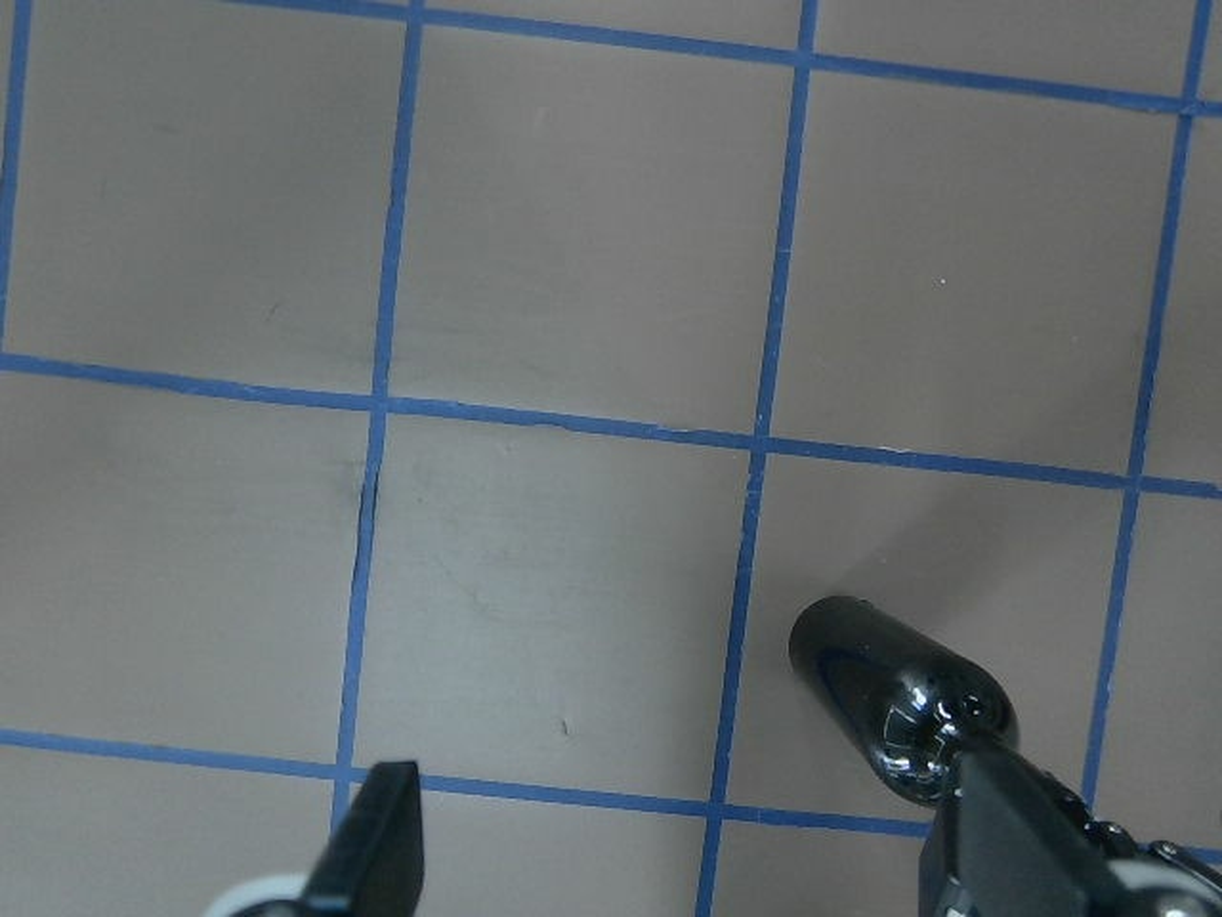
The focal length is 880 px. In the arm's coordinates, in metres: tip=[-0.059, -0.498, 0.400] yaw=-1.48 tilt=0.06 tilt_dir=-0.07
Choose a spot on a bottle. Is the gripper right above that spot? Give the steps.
Bottle: pixel (898, 698)
Going straight down, the gripper lands at: (630, 526)
Gap right in the picture ~ 0.122 m
Gap up in the picture ~ -0.065 m
Picture right, in the arm's axes = (cos(yaw), sin(yaw)) = (cos(-1.48), sin(-1.48)) = (0.091, -0.996)
Picture up, in the arm's axes = (-sin(yaw), cos(yaw)) = (0.996, 0.091)
Move = gap right * picture right + gap up * picture up = 0.122 * (0.091, -0.996) + (-0.065) * (0.996, 0.091) = (-0.054, -0.127) m
Target = tip + move = (-0.059, -0.498) + (-0.054, -0.127) = (-0.113, -0.625) m
Distance to move = sqrt((-0.054)**2 + (-0.127)**2) = 0.138 m
Lined up (within 0.02 m)? 0.138 >= 0.02, so no
